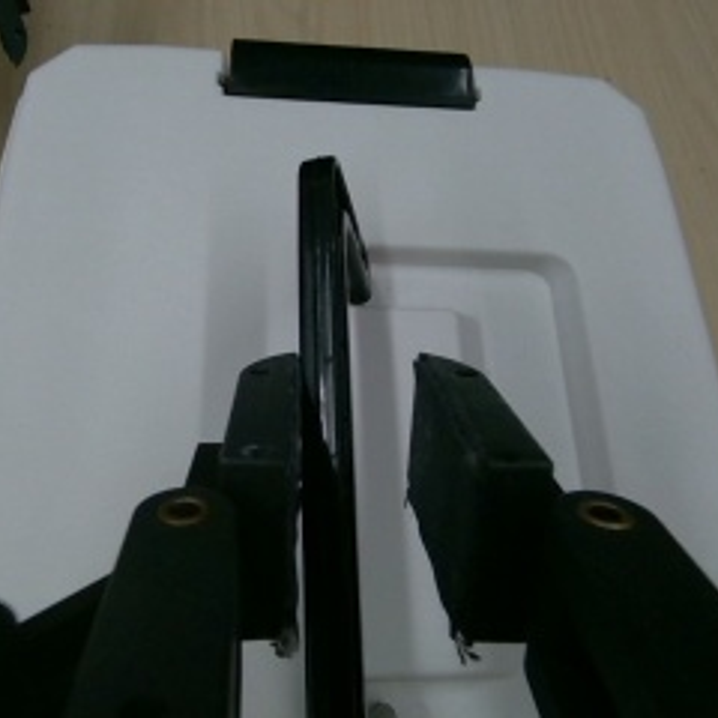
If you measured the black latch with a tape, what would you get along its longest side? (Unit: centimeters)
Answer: Somewhere around 7.0 cm.
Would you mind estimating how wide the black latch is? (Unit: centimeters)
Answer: About 1.6 cm across.
